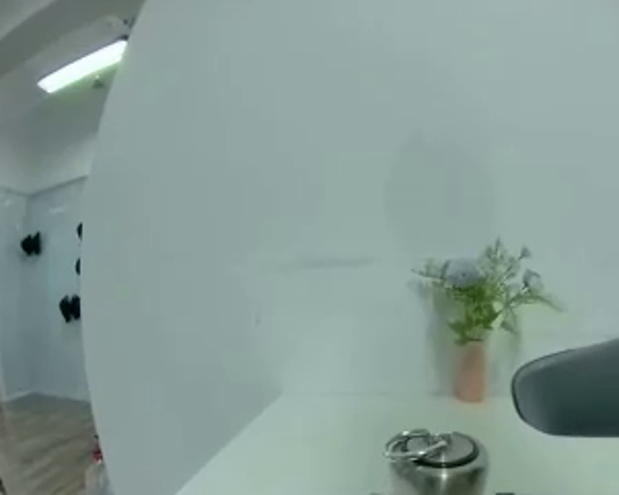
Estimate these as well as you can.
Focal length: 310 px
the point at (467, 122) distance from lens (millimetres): 643
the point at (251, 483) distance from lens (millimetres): 313
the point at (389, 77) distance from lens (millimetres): 709
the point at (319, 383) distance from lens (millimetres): 634
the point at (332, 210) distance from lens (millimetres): 681
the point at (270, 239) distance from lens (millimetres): 709
